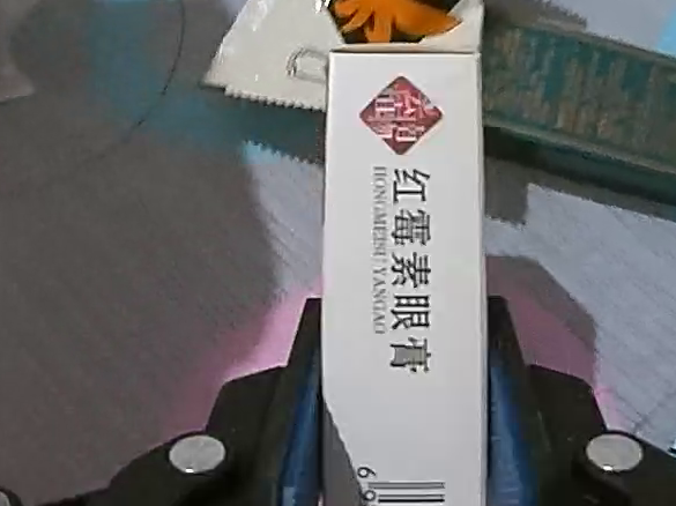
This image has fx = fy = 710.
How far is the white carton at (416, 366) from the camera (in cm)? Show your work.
Physical size ≈ 2.2 cm
Edge pixels: (322, 367), (484, 366)
Size in pixels = √((484 - 322)² + (367 - 366)²) = 162 px
Depth = focal length × physical size / size in pixels = 710 × 2.2 / 162 = 9.6 cm
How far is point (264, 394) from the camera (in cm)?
9.0
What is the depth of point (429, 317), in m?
0.097
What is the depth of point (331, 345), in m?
0.096
